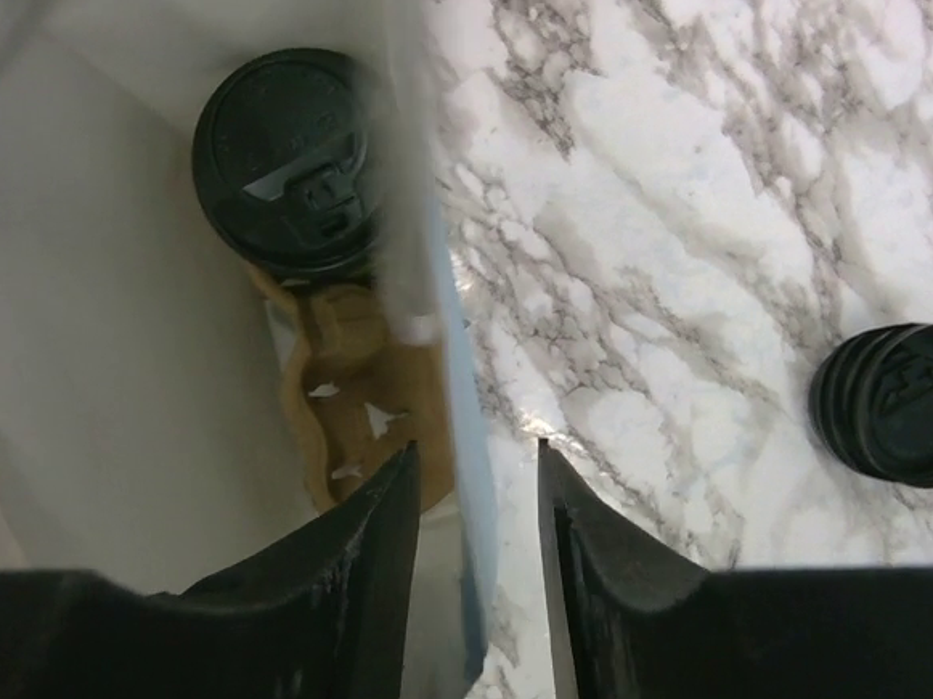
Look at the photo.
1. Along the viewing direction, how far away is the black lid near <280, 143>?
23.7 centimetres
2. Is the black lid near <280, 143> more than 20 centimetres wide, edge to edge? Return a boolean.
False
